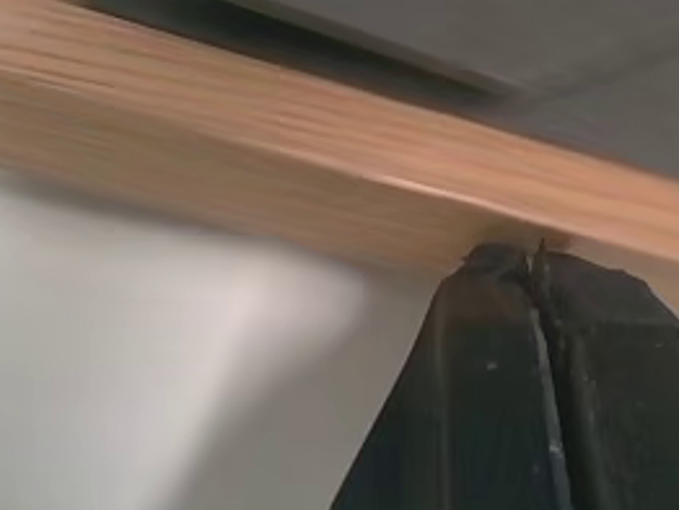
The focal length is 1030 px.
Give the depth of point (662,293) relative to the camera. Answer in cm. approx. 10.3 centimetres
Looking at this photo, would you say point (566,423) is nearer to the camera than point (229,205)? Yes or no? yes
depth of point (146,418)
Answer in cm. approx. 10.5 centimetres
Please tell me the depth of point (428,120) as seen from the camera. Answer in cm. approx. 9.6 centimetres
